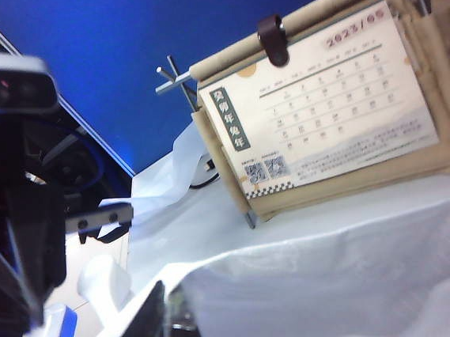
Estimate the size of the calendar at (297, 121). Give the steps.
Real size ≈ 16.0 cm
Edge pixels: (226, 154), (413, 70)
Size in pixels = √((413 − 226)² + (154 − 70)²) = 205 px
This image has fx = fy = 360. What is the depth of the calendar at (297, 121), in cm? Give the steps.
Depth = focal length × real size ÷ size in pixels = 360 × 16.0 ÷ 205 = 28.1 cm
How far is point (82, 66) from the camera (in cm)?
49.1
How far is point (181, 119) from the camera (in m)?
0.54
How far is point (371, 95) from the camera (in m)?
0.27
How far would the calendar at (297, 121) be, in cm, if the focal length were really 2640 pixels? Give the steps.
Depth = focal length × real size ÷ size in pixels = 2640 × 16.0 ÷ 205 = 206.0 cm
